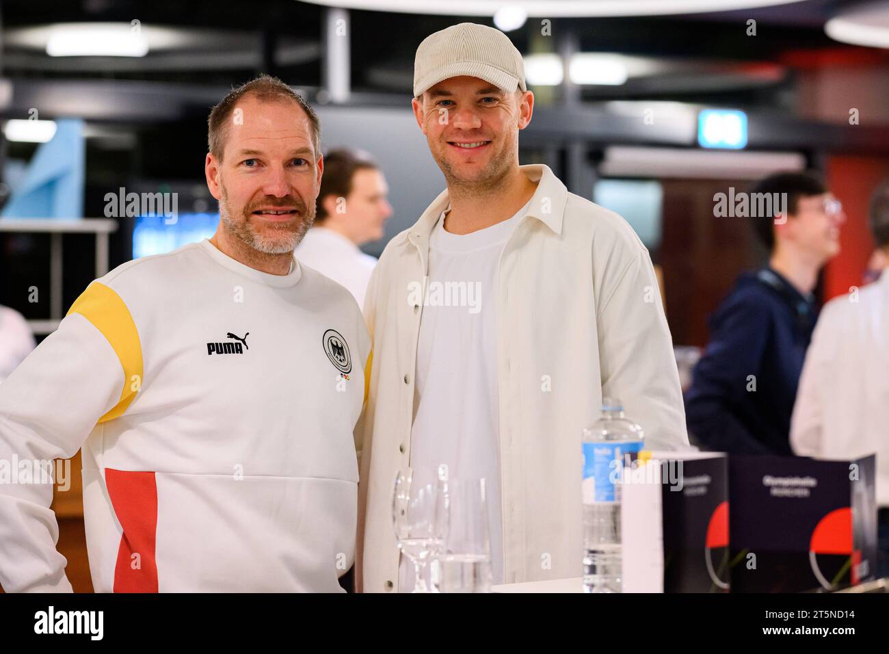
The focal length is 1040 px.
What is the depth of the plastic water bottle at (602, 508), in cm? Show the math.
Opposite edges: (612, 399), (612, 593)
Actual span: about 31.6 cm
Span in the image = 593 - 399 = 194 px
Depth = focal length * actual span / span in the image = 1040 * 31.6 / 194 = 169.4 cm
